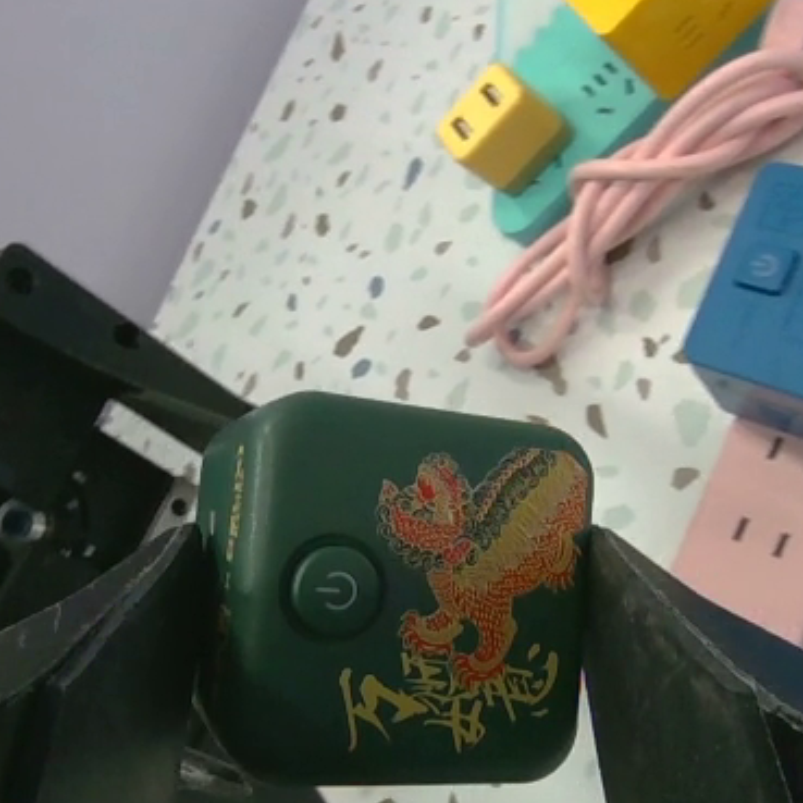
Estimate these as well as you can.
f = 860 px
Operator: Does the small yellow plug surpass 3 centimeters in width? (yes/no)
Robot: Yes
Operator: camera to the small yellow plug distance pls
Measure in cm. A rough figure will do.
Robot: 35 centimeters, roughly.
